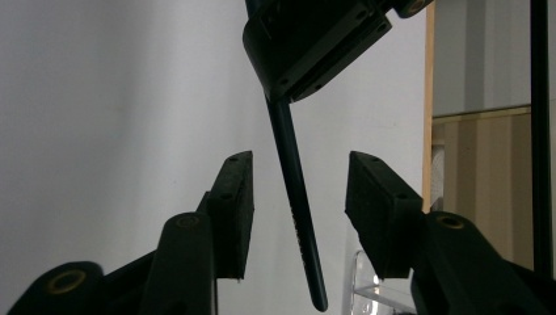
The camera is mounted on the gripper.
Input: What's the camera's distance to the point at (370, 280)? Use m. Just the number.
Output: 0.298
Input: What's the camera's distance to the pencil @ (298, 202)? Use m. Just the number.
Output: 0.098
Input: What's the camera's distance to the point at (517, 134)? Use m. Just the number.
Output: 1.168
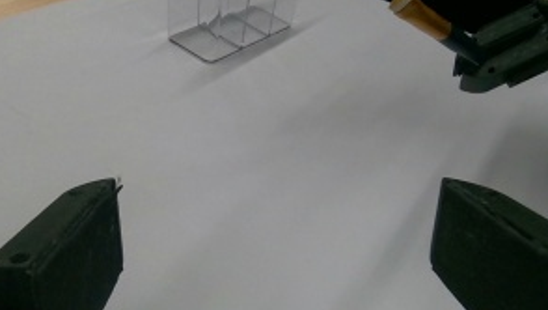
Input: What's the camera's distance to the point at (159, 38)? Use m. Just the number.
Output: 0.377
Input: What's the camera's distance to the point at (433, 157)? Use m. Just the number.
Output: 0.319
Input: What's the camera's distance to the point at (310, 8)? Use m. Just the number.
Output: 0.485
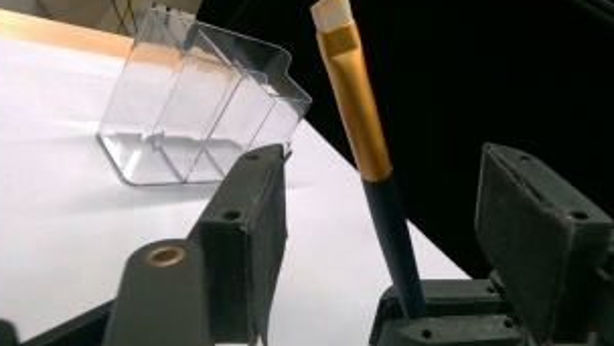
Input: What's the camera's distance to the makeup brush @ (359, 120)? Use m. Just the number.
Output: 0.088
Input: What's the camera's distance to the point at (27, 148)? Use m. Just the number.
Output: 0.271
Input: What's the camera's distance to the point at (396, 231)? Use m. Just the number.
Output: 0.105
